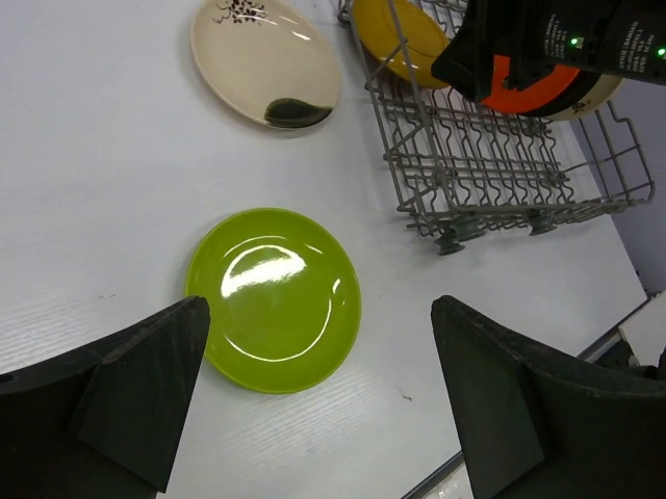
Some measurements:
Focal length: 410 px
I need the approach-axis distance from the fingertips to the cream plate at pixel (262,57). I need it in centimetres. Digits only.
32.1
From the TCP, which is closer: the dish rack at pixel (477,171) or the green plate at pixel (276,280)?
green plate
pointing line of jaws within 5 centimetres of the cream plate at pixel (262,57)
Nope.
